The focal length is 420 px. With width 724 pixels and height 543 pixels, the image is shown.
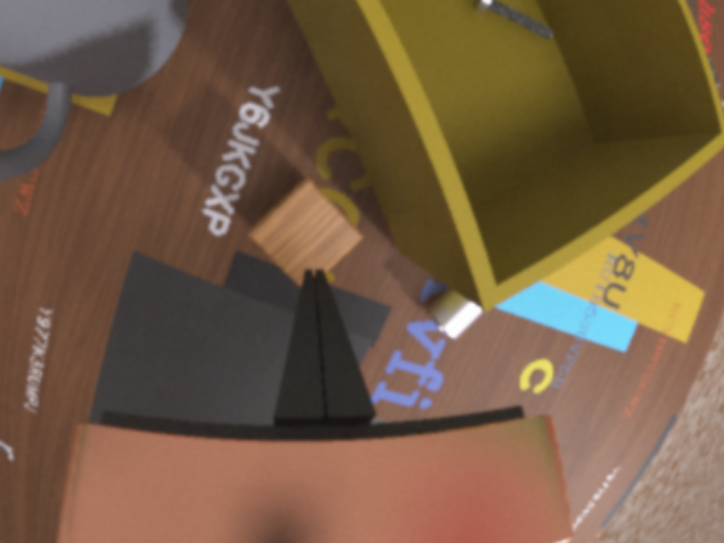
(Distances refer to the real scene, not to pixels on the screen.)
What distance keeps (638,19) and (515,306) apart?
0.14 meters

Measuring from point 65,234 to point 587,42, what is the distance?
249 mm

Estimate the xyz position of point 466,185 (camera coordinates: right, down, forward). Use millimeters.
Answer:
(46, -35, 173)

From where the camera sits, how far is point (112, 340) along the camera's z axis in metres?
0.16

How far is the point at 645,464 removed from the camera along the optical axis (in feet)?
0.83

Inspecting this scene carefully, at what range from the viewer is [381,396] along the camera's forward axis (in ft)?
0.63

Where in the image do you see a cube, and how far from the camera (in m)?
(304, 232), 0.140 m

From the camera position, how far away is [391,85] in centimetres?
8.8

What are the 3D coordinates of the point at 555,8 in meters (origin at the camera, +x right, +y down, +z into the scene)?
(0.096, -0.114, 0.152)

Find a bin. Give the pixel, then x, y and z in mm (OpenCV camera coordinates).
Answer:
(489, 66), at (60, -87, 164)

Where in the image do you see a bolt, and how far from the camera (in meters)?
[510, 14], 0.152 meters

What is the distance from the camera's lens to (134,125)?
14.6 centimetres

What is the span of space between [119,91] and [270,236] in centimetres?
9.1

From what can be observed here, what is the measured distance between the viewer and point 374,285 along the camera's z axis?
0.18 m

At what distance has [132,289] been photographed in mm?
161

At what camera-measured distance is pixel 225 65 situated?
0.483ft
